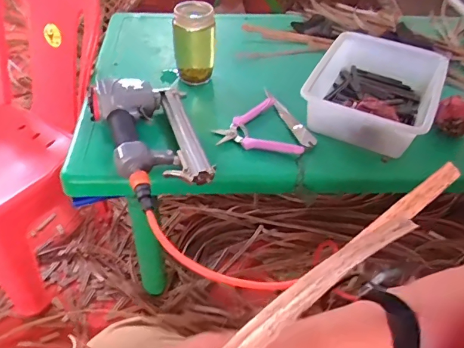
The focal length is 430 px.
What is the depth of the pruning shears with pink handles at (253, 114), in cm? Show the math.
Opposite edges: (215, 133), (272, 98)
True size ≈ 12.1 cm
Apparent size = √((272 − 215)² + (133 − 98)²) = 67 px
Distance from the camera = focal length × true size ÷ apparent size = 430 × 12.1 ÷ 67 = 77.7 cm
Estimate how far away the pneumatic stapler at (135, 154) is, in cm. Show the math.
Opposite edges: (95, 83), (153, 208)
True size ≈ 22.2 cm
Apparent size = √((153 − 95)² + (208 − 83)²) = 138 px
Distance from the camera = focal length × true size ÷ apparent size = 430 × 22.2 ÷ 138 = 69.2 cm
